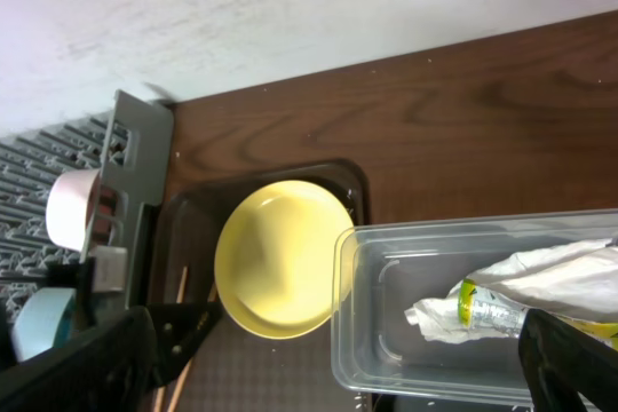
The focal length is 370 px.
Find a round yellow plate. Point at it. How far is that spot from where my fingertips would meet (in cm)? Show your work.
Where the fingertips would meet: at (331, 340), depth ≈ 9.5 cm
Round yellow plate: at (287, 222), depth ≈ 46.5 cm
Forward = object depth - fingertip depth = 46.5 - 9.5 = 37.0 cm
Right of the fingertips ≈ -5.5 cm
Down from the fingertips ≈ -1.2 cm
Straight-line distance = √(forward² + right² + down²) = √(37.0² + (-5.5)² + (-1.2)²) = 37.4 cm
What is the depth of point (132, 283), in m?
0.491
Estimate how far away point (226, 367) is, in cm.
43.8
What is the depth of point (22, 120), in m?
0.669
